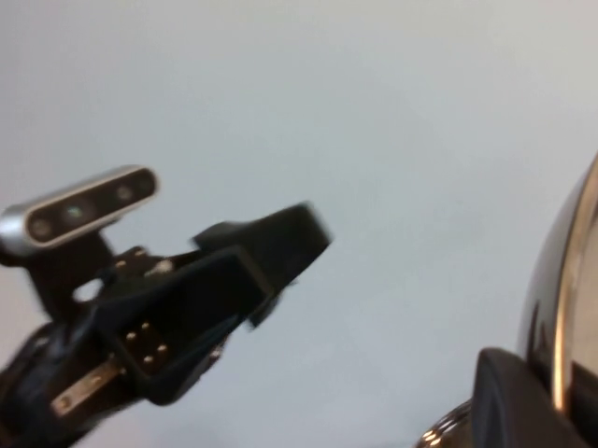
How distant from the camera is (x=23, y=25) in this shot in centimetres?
79.2

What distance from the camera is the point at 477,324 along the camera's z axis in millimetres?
767

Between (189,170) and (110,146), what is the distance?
0.425 ft

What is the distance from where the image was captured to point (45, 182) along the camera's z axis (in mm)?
889

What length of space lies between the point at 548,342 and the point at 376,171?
2.099 feet

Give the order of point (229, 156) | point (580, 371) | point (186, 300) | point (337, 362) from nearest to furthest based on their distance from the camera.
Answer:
point (580, 371) → point (186, 300) → point (229, 156) → point (337, 362)

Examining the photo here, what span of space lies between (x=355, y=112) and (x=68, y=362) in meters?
0.544

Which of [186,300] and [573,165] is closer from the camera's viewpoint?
[186,300]

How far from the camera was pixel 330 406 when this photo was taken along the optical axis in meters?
1.052

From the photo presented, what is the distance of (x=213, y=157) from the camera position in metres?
0.820

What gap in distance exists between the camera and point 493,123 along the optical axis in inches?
24.82

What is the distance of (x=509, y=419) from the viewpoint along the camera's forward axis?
8.8 cm

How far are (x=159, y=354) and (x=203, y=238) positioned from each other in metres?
0.058

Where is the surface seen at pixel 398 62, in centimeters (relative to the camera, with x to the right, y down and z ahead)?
(11.6, -20.0, 65.1)

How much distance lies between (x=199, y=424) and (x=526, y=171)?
94.7cm

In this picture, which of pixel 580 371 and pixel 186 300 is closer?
pixel 580 371

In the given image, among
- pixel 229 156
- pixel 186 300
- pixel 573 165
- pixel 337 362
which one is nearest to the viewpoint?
pixel 186 300

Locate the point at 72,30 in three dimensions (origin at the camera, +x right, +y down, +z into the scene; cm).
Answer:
(-30.4, -27.9, 77.4)

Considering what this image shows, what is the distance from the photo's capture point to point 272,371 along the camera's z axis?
3.586ft

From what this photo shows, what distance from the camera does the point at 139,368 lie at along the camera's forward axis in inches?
8.74

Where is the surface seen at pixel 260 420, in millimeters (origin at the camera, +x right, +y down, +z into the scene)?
(-78, 388, 1198)

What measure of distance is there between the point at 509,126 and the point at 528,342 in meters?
0.566

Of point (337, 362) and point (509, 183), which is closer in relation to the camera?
point (509, 183)
